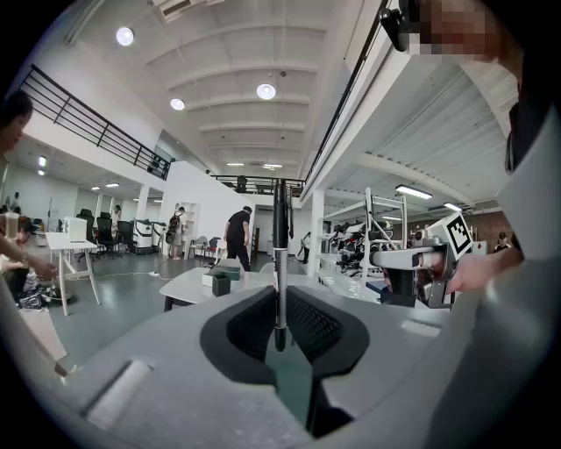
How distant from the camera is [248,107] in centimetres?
469.6

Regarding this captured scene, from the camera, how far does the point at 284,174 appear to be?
8776 mm

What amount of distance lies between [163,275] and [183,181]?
12.630 ft

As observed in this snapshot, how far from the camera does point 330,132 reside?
111.55 inches

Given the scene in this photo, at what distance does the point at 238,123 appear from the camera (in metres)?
5.64

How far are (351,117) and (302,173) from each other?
6824 millimetres

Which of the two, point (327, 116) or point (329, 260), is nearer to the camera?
point (329, 260)

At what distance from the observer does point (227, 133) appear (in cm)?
628.0

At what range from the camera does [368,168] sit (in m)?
2.46

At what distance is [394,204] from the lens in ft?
4.43

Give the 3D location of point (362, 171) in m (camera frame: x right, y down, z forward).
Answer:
(1.893, -1.145, 2.629)

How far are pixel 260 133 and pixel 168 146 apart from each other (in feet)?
15.94

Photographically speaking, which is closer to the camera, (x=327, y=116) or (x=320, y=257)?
(x=320, y=257)

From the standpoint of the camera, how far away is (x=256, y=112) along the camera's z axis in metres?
5.01

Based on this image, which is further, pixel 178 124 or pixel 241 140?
pixel 241 140

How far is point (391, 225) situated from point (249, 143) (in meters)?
8.03

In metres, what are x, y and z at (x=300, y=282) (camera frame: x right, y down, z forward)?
(0.185, 0.559, 1.123)
